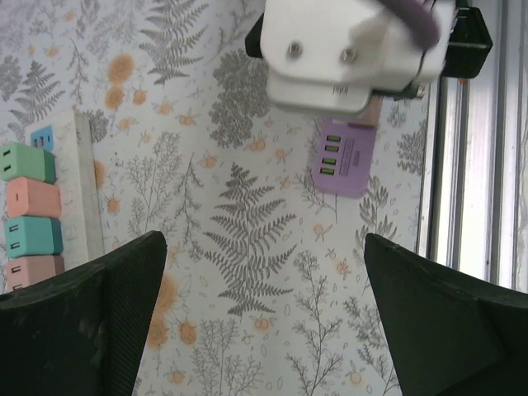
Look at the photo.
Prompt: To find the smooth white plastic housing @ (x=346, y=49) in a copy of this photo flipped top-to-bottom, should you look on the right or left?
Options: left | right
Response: right

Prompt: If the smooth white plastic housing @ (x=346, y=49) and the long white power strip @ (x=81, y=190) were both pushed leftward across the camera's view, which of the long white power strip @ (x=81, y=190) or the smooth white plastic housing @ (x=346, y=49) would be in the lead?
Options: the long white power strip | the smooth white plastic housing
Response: the long white power strip

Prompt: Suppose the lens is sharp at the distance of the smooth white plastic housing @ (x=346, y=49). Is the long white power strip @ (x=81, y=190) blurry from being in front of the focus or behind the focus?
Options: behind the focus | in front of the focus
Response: behind the focus

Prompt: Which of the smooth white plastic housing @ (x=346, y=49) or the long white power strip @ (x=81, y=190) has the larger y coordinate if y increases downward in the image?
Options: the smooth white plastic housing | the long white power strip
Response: the long white power strip

